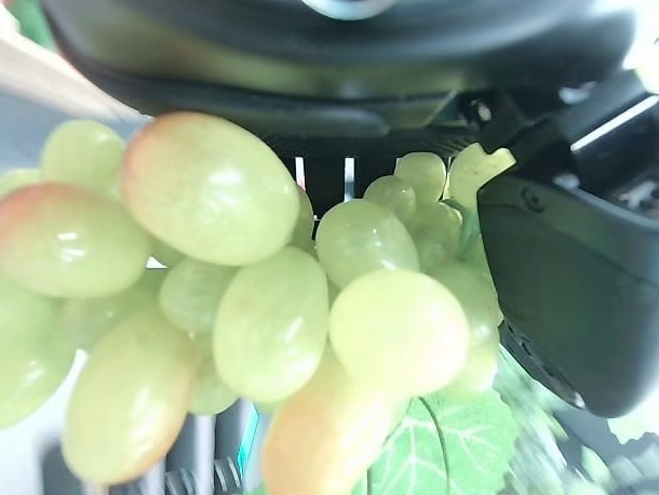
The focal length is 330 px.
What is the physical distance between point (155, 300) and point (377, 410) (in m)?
0.055

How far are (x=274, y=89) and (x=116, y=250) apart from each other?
0.043 m

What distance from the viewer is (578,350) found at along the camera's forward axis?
6.3cm

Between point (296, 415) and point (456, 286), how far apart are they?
0.049m

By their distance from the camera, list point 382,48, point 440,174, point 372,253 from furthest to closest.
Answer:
point 440,174, point 372,253, point 382,48

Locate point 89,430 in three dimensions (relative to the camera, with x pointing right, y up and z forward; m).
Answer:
(-0.045, -0.034, 0.061)

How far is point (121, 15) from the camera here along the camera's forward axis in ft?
0.147

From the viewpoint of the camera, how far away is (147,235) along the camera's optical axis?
0.229ft

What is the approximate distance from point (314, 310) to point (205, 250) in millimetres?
23

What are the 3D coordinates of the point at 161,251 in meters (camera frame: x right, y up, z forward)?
(-0.037, -0.001, 0.073)

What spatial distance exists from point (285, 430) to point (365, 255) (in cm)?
3.8

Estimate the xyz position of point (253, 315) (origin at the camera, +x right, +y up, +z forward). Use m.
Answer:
(-0.014, -0.012, 0.061)

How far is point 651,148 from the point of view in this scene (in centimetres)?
4.9

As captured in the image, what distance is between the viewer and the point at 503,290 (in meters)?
0.075

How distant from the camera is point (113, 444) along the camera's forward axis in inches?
2.39

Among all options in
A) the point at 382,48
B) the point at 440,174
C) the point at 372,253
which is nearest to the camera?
the point at 382,48

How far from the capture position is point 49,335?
0.241ft

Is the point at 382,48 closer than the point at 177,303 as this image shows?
Yes

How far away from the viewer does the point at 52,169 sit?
83mm

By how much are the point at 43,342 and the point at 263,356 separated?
52mm

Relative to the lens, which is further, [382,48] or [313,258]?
[313,258]

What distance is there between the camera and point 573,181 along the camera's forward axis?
2.10 inches

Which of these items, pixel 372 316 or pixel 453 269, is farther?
pixel 453 269
